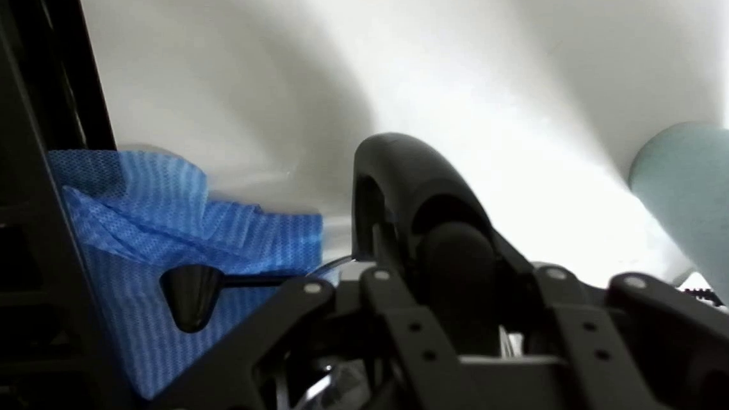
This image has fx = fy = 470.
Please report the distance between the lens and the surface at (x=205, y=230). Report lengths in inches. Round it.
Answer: 10 in
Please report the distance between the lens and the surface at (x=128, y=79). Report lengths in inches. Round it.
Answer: 9 in
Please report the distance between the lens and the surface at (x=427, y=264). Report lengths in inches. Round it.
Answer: 5 in
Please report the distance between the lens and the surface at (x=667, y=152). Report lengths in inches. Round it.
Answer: 10 in
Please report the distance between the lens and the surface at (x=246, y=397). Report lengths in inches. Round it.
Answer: 3 in
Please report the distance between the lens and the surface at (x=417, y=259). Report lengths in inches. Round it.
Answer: 6 in
